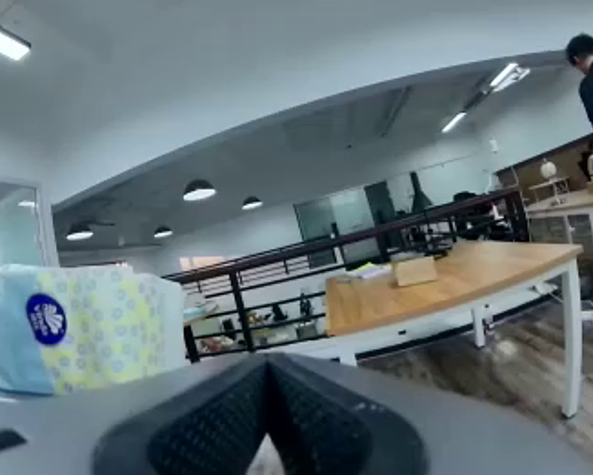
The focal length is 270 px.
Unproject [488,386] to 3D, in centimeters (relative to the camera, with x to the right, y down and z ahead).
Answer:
(109.6, 84.8, 132.9)

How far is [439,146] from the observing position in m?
7.331

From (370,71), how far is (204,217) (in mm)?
6601

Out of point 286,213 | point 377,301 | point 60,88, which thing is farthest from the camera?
point 286,213

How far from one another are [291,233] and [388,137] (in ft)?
12.836

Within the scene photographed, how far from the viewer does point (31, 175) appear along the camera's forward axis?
7.353 feet

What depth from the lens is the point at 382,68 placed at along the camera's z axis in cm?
205.9

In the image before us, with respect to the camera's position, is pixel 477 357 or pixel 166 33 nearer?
pixel 477 357

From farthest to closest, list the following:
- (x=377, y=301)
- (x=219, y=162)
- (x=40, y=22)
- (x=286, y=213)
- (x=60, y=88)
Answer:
(x=286, y=213) → (x=219, y=162) → (x=60, y=88) → (x=40, y=22) → (x=377, y=301)

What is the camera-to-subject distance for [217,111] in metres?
2.209

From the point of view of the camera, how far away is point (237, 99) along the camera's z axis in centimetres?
219.0

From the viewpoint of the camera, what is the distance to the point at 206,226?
788.0 cm

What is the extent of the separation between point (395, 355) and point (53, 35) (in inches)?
176.96

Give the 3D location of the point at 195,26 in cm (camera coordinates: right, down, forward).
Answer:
(-98.3, -214.9, 221.5)

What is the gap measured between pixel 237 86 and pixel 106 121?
1.521m

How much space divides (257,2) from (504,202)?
306.0cm

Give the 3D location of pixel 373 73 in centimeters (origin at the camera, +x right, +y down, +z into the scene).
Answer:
(67.8, -135.7, 206.7)

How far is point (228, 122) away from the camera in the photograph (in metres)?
2.193

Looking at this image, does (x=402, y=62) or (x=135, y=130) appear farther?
(x=135, y=130)

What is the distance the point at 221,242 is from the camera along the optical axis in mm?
7809

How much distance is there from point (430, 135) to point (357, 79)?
6437mm

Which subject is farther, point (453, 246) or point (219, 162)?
point (219, 162)

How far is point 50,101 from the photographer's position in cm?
239.7
